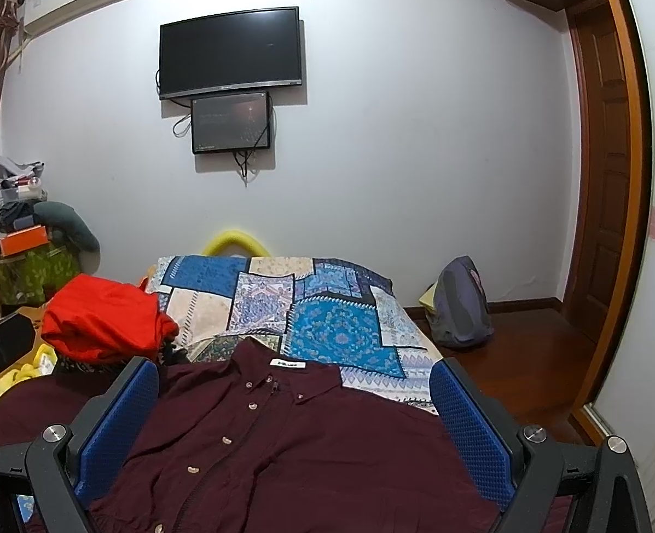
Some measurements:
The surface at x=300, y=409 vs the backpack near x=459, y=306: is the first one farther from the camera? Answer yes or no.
no
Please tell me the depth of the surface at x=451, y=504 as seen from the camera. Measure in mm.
Looks like 304 mm.
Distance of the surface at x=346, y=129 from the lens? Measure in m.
I'd say 1.532 m.
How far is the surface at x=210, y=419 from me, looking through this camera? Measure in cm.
Maybe 42.3 cm.
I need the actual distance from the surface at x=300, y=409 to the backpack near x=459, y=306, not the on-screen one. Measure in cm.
About 128.4 cm apart.
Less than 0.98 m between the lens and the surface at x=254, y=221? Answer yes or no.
no
